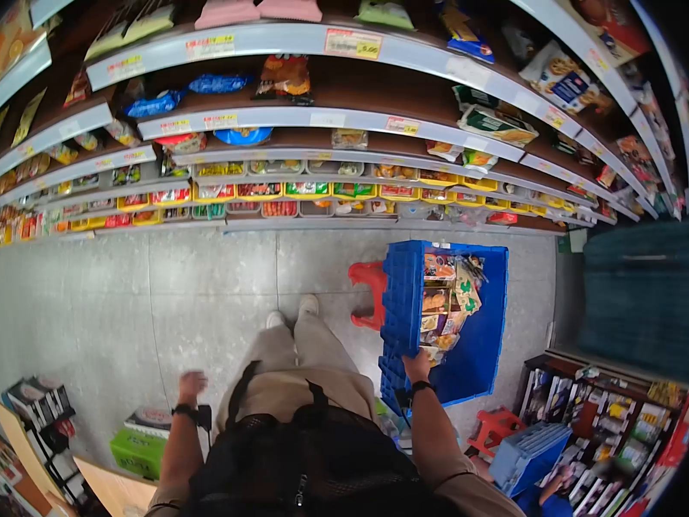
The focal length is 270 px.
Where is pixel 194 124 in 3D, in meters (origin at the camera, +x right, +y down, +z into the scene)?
(-0.276, -0.255, 0.392)

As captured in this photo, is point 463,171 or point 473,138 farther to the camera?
point 463,171

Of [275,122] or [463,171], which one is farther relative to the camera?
[463,171]

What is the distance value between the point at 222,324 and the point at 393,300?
1.006m

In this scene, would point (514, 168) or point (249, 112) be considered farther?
point (514, 168)

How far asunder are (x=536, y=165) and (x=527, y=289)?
168.0 cm

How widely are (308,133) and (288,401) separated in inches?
22.77

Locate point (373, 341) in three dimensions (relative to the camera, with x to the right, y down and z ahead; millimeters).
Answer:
(190, 520, 1615)

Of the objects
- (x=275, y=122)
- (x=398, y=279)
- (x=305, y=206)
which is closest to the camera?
(x=275, y=122)

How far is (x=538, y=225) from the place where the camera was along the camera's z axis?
1767mm

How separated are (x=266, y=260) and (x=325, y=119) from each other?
1110mm

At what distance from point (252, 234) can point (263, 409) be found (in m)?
1.141

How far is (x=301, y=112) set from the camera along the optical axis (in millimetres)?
426

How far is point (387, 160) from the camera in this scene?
2.124ft

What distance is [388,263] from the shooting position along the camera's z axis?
95.6 cm

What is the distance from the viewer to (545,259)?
5.983 feet

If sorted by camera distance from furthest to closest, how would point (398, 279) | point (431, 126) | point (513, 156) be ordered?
point (398, 279) → point (513, 156) → point (431, 126)

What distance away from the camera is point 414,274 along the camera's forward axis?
0.794 metres

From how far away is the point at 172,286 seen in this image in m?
1.294

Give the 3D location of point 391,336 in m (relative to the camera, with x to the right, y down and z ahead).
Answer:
(0.167, 0.271, 0.898)

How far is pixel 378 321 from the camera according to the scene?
1.255m

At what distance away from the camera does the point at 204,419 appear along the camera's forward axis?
46.8 centimetres

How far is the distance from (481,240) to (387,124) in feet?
5.405
